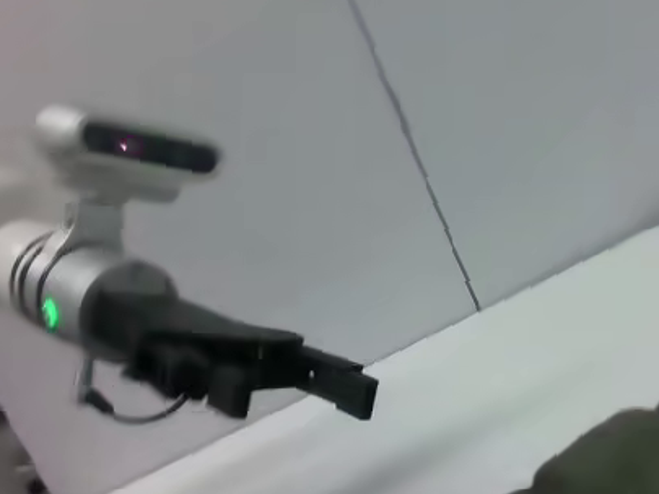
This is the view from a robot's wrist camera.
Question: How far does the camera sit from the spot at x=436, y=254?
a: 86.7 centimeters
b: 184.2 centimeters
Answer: a

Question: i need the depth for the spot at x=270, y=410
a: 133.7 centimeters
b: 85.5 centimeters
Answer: b

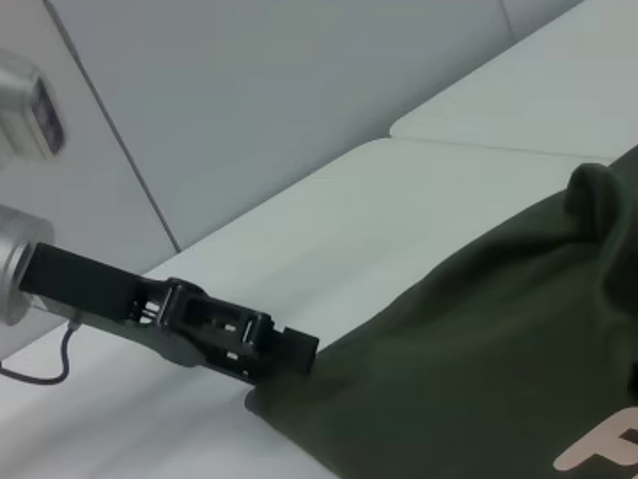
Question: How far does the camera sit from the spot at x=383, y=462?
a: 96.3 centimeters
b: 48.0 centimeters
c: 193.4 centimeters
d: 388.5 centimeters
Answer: b

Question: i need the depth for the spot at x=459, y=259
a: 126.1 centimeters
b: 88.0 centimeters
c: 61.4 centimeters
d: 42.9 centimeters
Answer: c

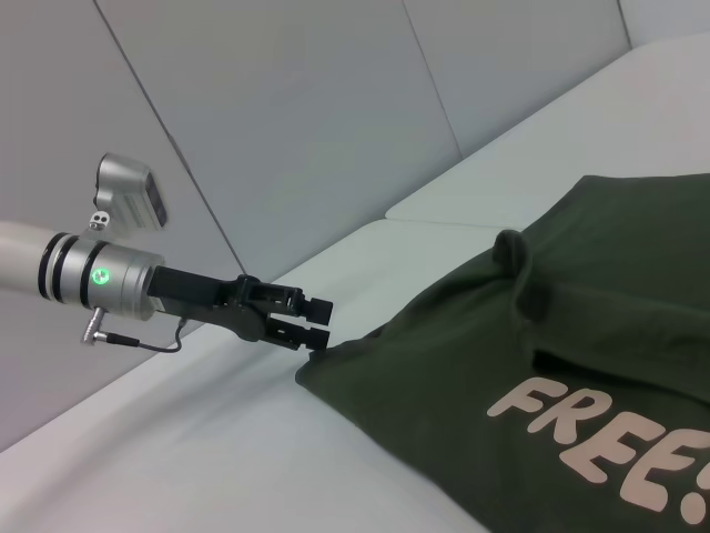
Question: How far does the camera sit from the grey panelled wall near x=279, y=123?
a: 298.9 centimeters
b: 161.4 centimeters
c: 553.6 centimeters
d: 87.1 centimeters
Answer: d

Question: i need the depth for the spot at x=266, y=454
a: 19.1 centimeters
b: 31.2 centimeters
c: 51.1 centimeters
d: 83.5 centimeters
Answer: c

